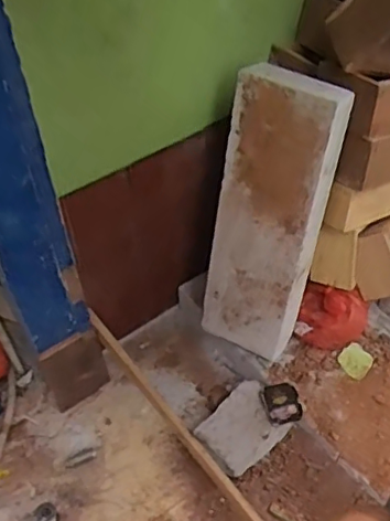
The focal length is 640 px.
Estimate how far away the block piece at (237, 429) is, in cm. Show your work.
Endpoints: (204, 445), (273, 386)
Real size ≈ 21.1 cm
Size in the image = sqrt((273 - 204)^2 + (445 - 386)^2) = 91 px
Depth = focal length * real size / size in the image = 640 * 21.1 / 91 = 148.4 cm
